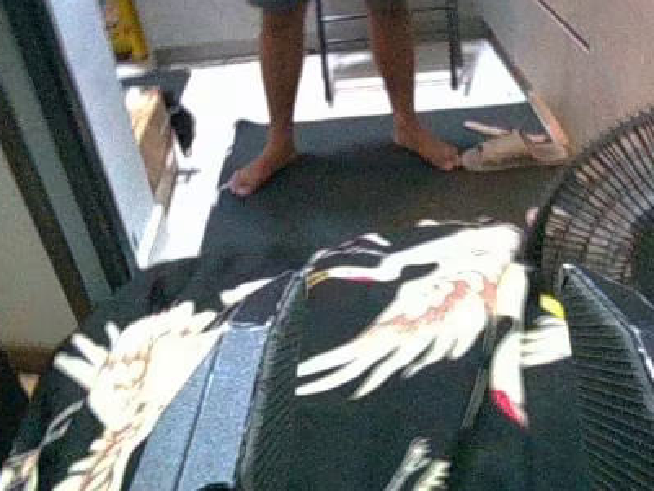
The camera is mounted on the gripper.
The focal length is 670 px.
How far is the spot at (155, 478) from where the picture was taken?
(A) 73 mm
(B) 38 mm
(A)
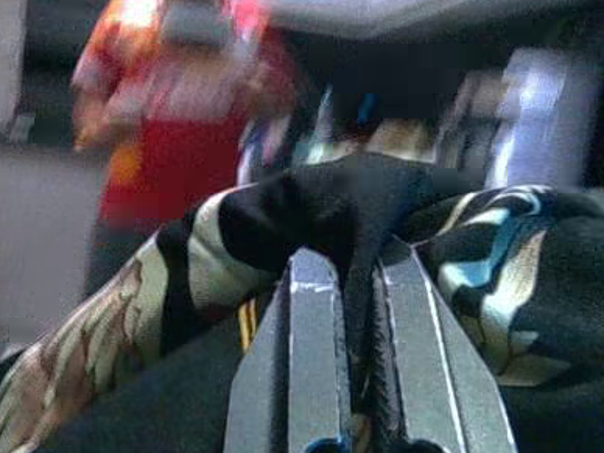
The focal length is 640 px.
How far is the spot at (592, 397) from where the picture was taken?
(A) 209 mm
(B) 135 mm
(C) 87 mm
(C)
